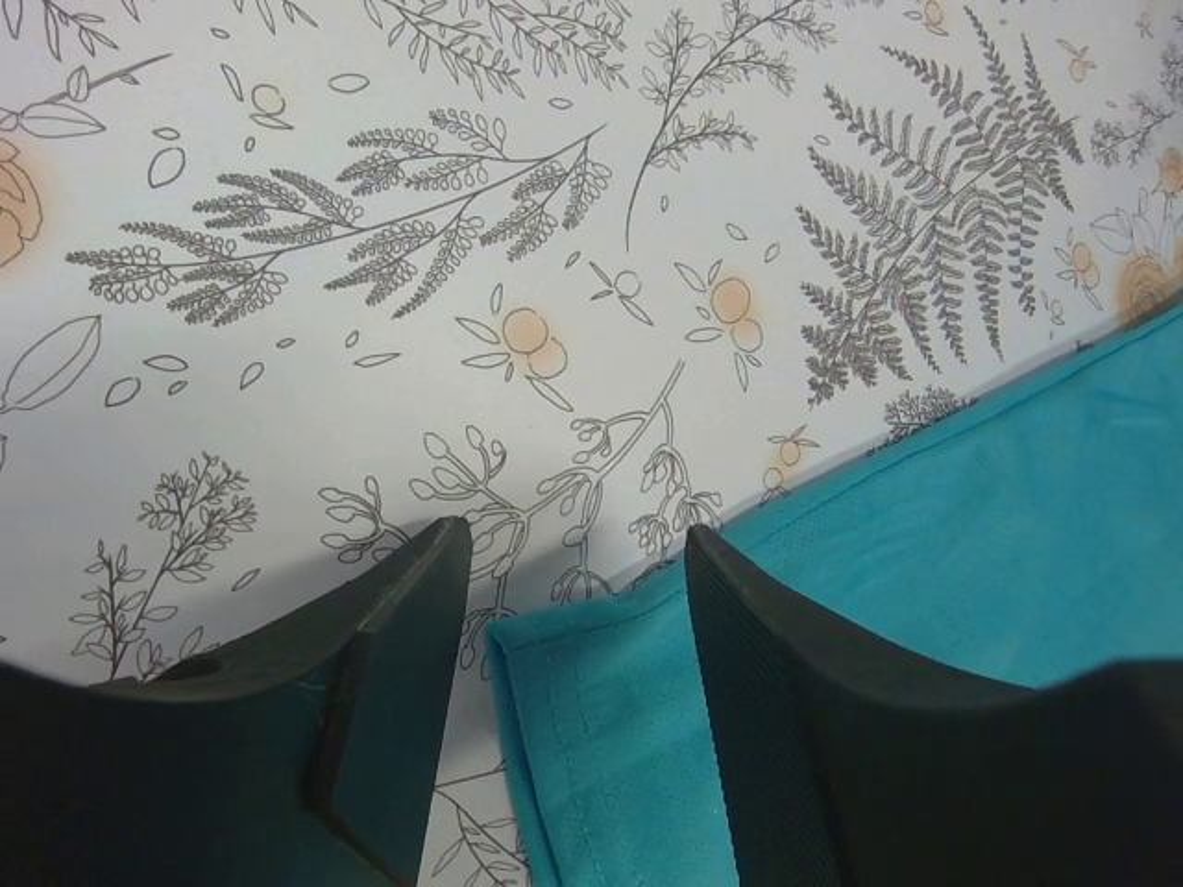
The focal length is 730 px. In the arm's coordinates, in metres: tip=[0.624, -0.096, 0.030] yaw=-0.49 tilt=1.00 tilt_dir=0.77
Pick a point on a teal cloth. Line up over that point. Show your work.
Teal cloth: at (1004, 544)
Where the gripper would land: (542, 533)
Gap right in the image ≈ 0.153 m
Gap up in the image ≈ -0.007 m
Image right, in the arm's axes = (cos(yaw), sin(yaw)) = (cos(-0.49), sin(-0.49)) = (0.882, -0.471)
Image up, in the arm's axes = (-sin(yaw), cos(yaw)) = (0.471, 0.882)
Move = gap right × image right + gap up × image up = 0.153 × (0.882, -0.471) + (-0.007) × (0.471, 0.882) = (0.132, -0.078) m
New position = tip + move = (0.624, -0.096) + (0.132, -0.078) = (0.756, -0.174) m
Length of the move = √(0.132² + (-0.078)²) = 0.153 m
Lined up to begin with (within 0.02 m)? 0.153 ≥ 0.02, so no
